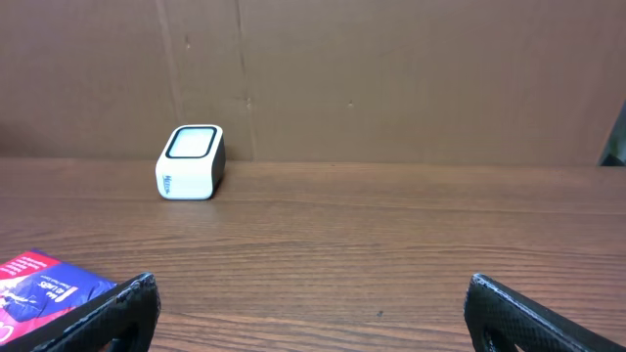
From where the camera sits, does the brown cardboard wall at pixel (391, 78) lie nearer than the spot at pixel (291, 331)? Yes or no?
No.
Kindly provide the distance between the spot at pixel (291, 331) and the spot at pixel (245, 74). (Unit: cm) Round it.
45
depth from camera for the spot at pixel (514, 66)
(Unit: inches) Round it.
21
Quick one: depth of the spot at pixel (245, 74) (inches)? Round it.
23
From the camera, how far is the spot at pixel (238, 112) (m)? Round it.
0.62
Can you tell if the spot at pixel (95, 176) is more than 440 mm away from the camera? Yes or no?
Yes.
